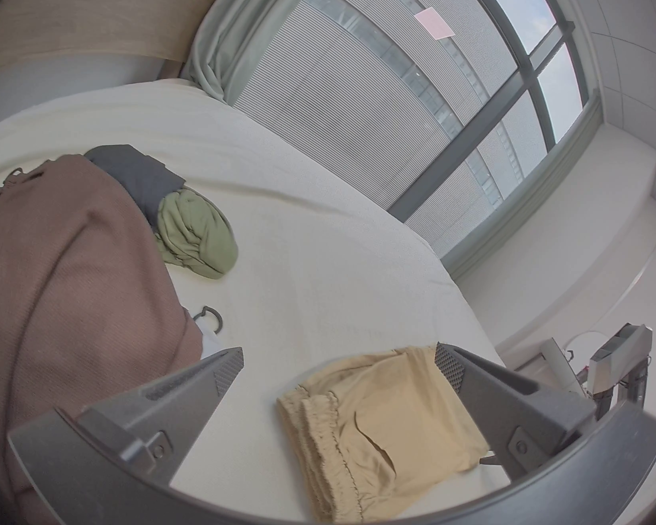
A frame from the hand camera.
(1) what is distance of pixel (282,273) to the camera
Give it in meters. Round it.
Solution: Maybe 0.32 meters.
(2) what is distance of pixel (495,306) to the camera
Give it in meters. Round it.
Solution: Maybe 1.57 meters.
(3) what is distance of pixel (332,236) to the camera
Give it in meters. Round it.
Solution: Maybe 0.52 meters.
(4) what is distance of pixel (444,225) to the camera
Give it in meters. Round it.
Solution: Maybe 1.56 meters.
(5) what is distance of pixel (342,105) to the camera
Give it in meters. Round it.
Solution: Maybe 0.96 meters.
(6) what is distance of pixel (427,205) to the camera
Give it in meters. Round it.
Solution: Maybe 1.41 meters.
